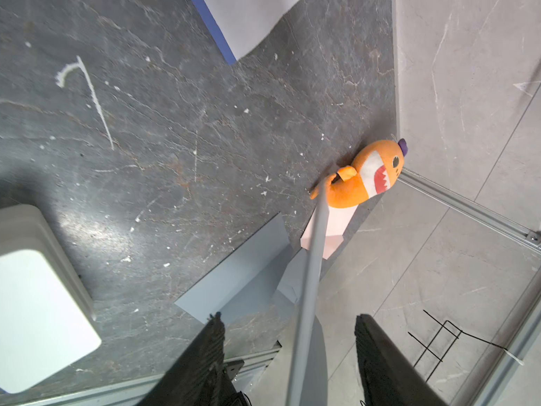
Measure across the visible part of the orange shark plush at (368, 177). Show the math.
Real size ≈ 9.1 cm
Endpoints: (357, 154), (377, 194)
Size in pixels = √((377 − 357)² + (194 − 154)²) = 45 px
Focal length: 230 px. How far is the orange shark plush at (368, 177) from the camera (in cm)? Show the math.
Depth = focal length × real size ÷ size in pixels = 230 × 9.1 ÷ 45 = 46.5 cm
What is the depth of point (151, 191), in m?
0.256
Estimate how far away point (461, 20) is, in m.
0.366
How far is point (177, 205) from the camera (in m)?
0.285
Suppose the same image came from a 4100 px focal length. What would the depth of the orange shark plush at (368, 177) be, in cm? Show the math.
Depth = focal length × real size ÷ size in pixels = 4100 × 9.1 ÷ 45 = 829.1 cm
